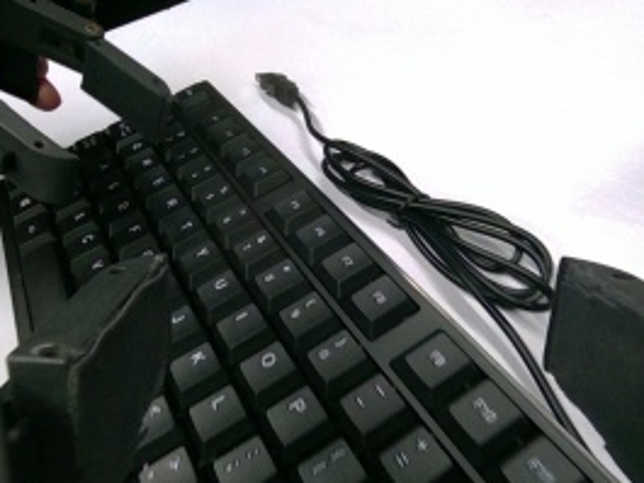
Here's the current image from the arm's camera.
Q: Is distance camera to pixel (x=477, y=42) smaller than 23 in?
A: yes
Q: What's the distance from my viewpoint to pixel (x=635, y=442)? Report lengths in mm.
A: 73 mm
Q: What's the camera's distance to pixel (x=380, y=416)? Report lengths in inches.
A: 5.6 in
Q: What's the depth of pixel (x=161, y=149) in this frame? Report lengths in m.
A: 0.258 m
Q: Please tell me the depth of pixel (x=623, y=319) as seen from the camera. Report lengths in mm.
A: 75 mm
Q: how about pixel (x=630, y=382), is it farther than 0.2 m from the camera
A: no
